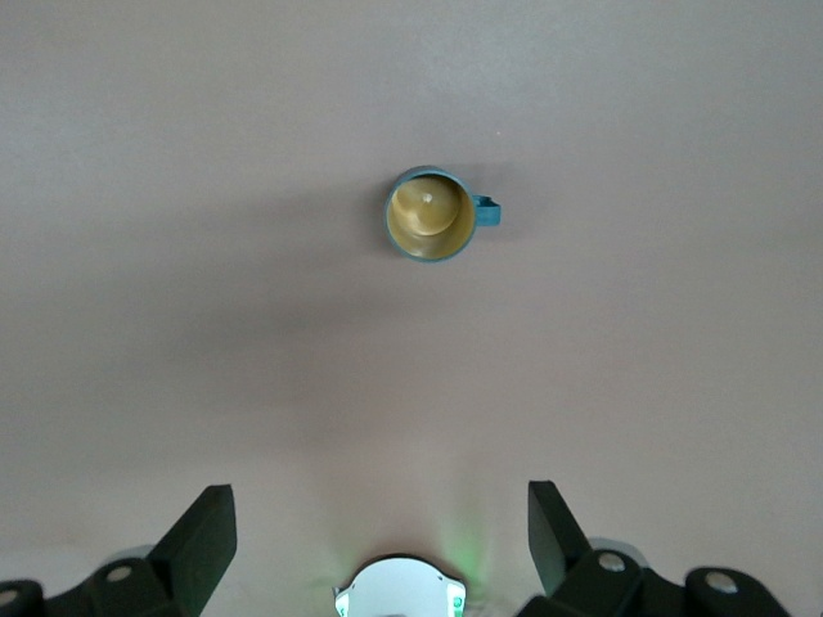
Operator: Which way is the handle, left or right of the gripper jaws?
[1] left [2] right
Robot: 2
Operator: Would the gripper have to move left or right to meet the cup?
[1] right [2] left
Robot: 1
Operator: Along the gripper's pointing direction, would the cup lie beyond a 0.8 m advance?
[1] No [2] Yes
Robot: 1
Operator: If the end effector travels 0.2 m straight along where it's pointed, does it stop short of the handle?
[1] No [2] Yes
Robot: 2
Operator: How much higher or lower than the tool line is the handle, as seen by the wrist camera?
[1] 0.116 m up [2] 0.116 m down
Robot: 1
